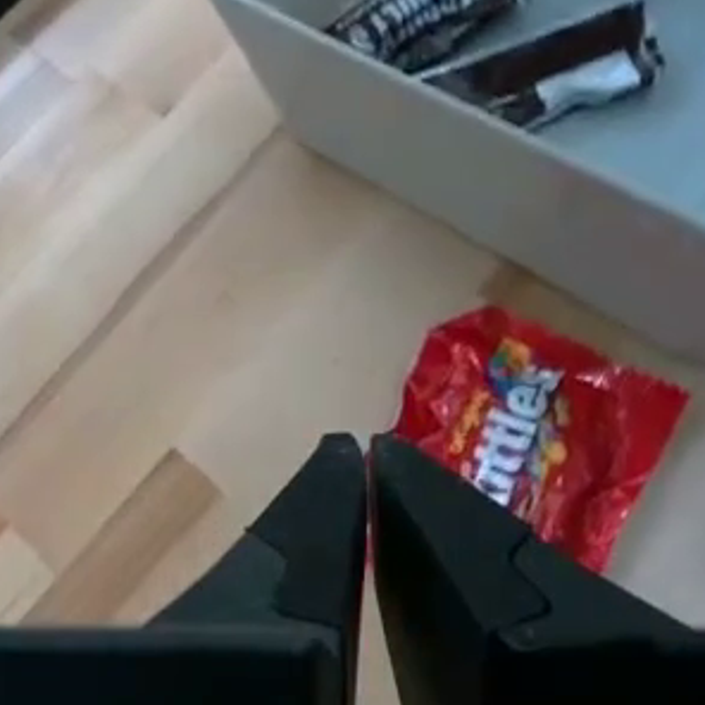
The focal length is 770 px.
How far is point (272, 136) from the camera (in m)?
0.270
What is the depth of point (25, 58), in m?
0.306
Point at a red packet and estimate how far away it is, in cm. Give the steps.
Position in the image: (544, 420)
Edges: (415, 366), (644, 483)
Apparent size = √((644 - 415)² + (483 - 366)²) = 257 px
Actual size ≈ 6.9 cm
Distance = focal length × actual size / apparent size = 770 × 6.9 / 257 = 20.7 cm
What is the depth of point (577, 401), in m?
0.216
